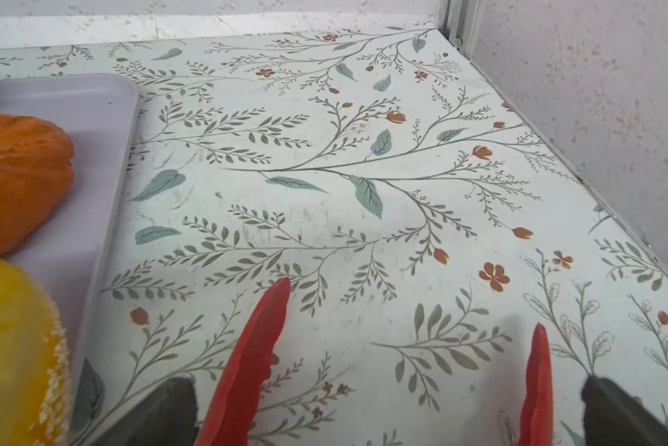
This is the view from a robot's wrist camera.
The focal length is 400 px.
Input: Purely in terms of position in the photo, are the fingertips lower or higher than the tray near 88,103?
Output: Lower
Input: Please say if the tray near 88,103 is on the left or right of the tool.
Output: Left
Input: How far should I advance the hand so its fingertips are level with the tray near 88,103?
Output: 22.9 centimetres
